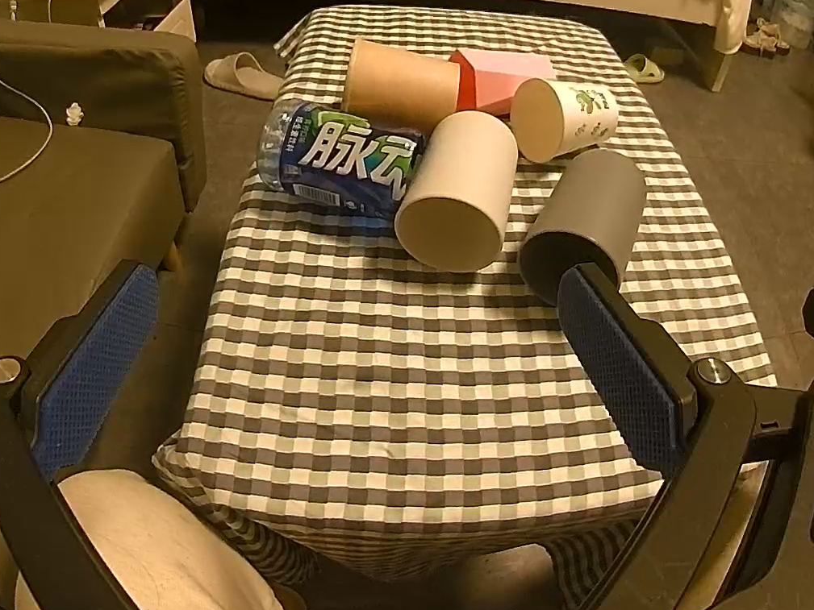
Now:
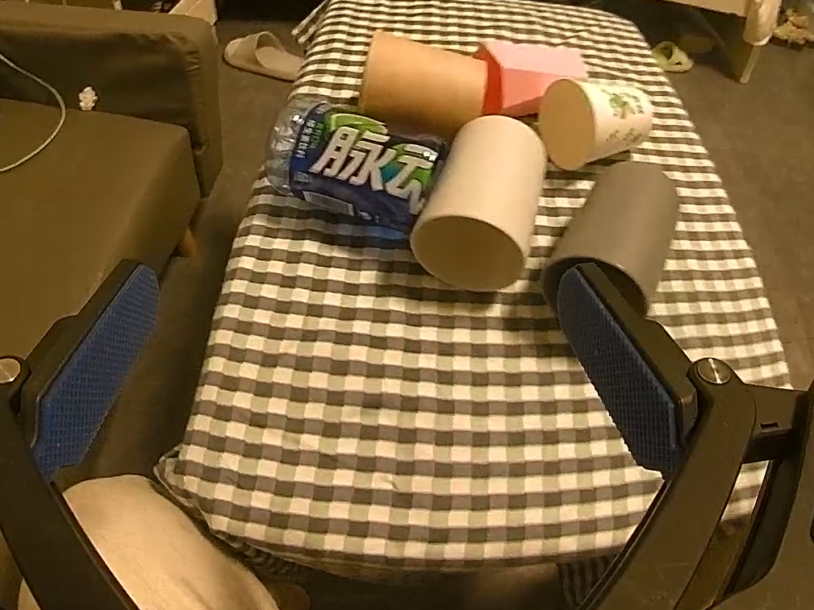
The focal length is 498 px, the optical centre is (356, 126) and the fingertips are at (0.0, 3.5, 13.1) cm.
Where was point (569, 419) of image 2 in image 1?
[552, 388]
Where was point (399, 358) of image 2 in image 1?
[388, 334]
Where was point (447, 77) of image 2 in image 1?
[424, 79]
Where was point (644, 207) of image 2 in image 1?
[612, 191]
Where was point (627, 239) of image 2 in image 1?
[596, 218]
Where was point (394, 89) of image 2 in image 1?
[375, 90]
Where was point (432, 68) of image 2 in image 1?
[410, 71]
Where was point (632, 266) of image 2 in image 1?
[603, 240]
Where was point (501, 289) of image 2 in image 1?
[480, 270]
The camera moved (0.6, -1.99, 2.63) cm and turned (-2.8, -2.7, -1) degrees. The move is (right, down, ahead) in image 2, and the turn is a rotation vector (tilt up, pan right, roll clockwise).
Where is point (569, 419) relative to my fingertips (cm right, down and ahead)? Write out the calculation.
Match in image 1: (552, 388)
Lens distortion: too large to triangulate
Estimated depth ≈ 22.8 cm
Right of the camera ≈ 12.1 cm
Down from the camera ≈ 16.7 cm
From the fingertips = (right, down, depth) - fingertips = (12.1, 16.7, 22.8) - (0.0, 3.5, 13.1) = (12.1, 13.2, 9.7) cm
Would closing now pinch that exact spot? no
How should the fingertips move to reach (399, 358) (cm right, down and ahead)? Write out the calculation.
Match in image 1: (388, 334)
Lens distortion: too large to triangulate
Estimated depth ≈ 26.6 cm
Right of the camera ≈ 2.5 cm
Down from the camera ≈ 13.5 cm
From the fingertips = (right, down, depth) - fingertips = (2.5, 13.5, 26.6) - (0.0, 3.5, 13.1) = (2.5, 10.0, 13.5) cm
Would closing now pinch that exact spot? no
